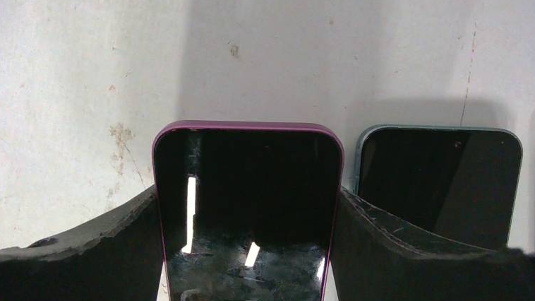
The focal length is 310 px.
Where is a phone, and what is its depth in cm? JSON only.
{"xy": [437, 174], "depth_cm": 14.0}
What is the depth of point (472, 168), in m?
0.14
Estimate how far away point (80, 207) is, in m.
0.16
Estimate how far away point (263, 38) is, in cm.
14.5
